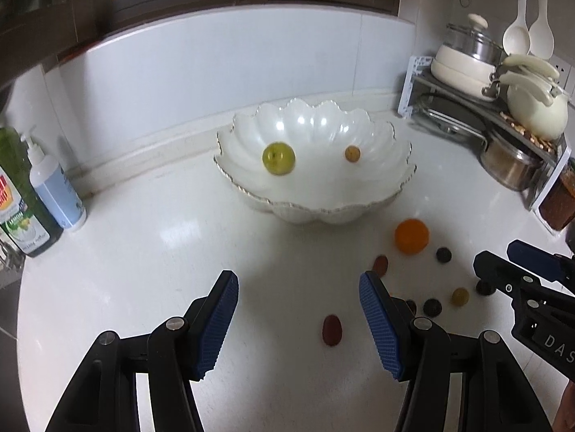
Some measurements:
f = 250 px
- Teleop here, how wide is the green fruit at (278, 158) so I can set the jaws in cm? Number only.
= 4.8
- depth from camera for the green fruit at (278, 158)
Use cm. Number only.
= 34.9
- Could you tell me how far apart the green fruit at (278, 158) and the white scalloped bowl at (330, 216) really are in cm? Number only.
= 13.2
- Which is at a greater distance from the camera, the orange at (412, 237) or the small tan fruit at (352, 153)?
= small tan fruit
